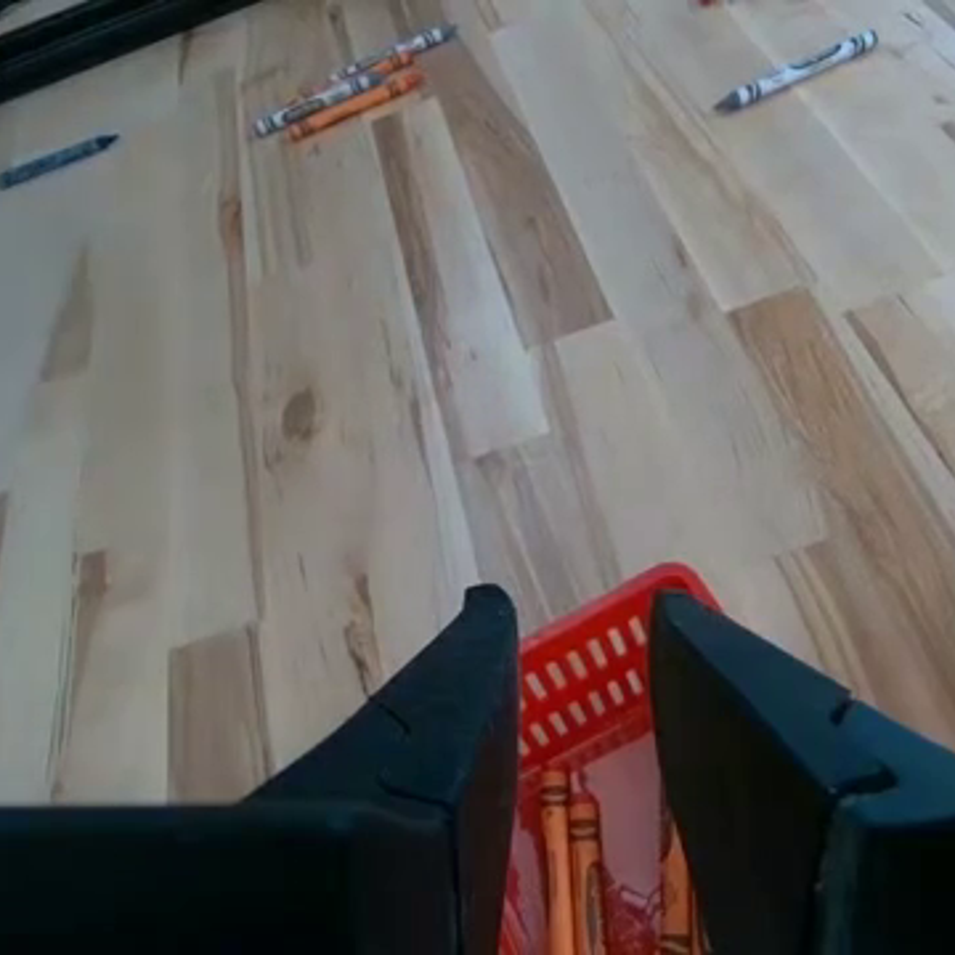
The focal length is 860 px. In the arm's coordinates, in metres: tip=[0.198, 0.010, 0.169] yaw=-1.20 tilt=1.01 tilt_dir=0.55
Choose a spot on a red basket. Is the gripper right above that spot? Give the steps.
Red basket: pixel (592, 637)
Where the gripper would land: (712, 890)
Error right in the picture ≈ -0.023 m
Error up in the picture ≈ 0.060 m
Picture right, in the arm's axes = (cos(yaw), sin(yaw)) = (cos(-1.20), sin(-1.20)) = (0.362, -0.932)
Picture up, in the arm's axes = (-sin(yaw), cos(yaw)) = (0.932, 0.362)
Move = error right × picture right + error up × picture up = -0.023 × (0.362, -0.932) + 0.060 × (0.932, 0.362) = (0.048, 0.043) m
Target = tip + move = (0.198, 0.010) + (0.048, 0.043) = (0.246, 0.053) m
Distance to move = √(0.048² + 0.043²) = 0.064 m
Lined up (within 0.02 m)? 0.064 ≥ 0.02, so no
